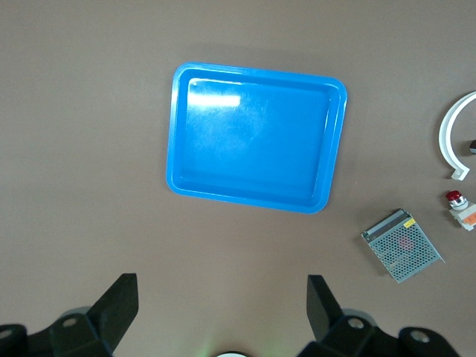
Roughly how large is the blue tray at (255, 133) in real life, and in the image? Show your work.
Physical span ≈ 33.1 cm
Edge pixels: (170, 124), (337, 148)
Span in pixels = sqrt((337 - 170)^2 + (148 - 124)^2) = 169 px
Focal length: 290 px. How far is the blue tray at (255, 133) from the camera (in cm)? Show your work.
Distance from the camera = focal length * physical span / span in pixels = 290 * 33.1 / 169 = 56.8 cm
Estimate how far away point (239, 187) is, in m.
0.617
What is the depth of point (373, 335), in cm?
9.9
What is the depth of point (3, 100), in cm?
62.8
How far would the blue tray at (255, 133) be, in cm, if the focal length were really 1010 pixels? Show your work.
Distance from the camera = focal length * physical span / span in pixels = 1010 * 33.1 / 169 = 197.8 cm
